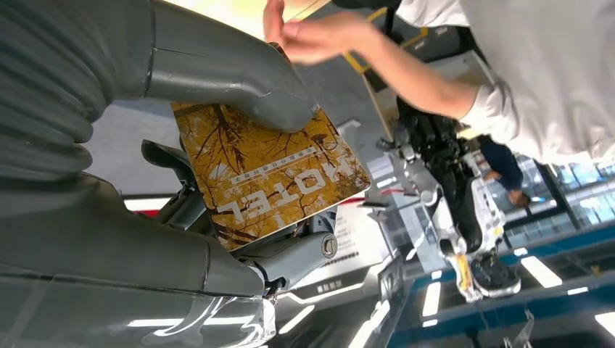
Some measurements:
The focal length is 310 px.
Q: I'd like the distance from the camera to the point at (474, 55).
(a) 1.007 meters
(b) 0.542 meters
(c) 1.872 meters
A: (a) 1.007 meters
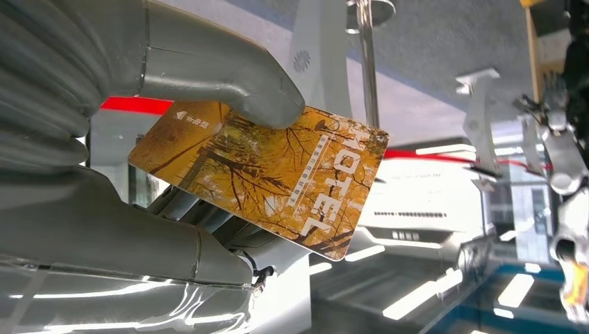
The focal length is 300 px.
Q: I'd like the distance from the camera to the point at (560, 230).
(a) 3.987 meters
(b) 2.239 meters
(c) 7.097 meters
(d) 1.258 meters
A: (d) 1.258 meters
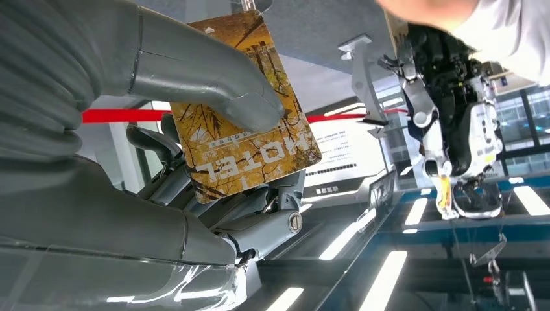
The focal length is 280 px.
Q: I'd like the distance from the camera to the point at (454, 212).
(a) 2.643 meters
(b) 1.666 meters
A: (b) 1.666 meters
